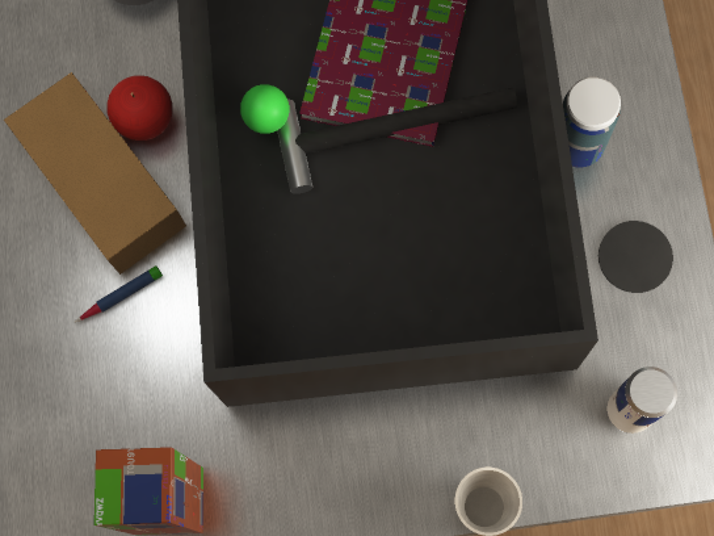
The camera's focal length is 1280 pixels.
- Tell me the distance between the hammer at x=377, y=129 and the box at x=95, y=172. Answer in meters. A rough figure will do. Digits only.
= 0.3
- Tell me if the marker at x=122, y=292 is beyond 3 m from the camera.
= nope
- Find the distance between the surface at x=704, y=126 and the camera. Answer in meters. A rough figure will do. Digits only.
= 2.4
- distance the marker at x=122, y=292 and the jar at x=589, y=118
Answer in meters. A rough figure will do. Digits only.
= 0.6
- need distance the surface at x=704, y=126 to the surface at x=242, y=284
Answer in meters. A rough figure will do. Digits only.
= 1.3
